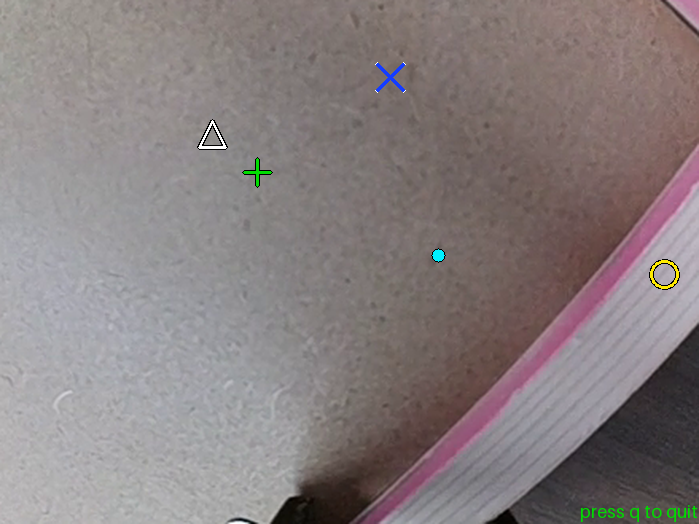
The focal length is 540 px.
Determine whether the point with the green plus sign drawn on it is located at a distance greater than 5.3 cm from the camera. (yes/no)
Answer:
yes
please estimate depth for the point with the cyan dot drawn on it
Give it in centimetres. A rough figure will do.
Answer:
8 cm
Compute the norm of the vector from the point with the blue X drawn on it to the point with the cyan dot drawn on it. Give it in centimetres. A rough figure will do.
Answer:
3 cm
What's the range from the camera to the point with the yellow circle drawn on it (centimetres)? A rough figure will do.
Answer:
7 cm
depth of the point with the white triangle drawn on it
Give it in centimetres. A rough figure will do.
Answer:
8 cm
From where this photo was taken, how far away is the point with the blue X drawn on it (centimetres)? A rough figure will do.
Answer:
7 cm
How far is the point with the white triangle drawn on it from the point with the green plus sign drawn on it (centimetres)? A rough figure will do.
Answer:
1 cm
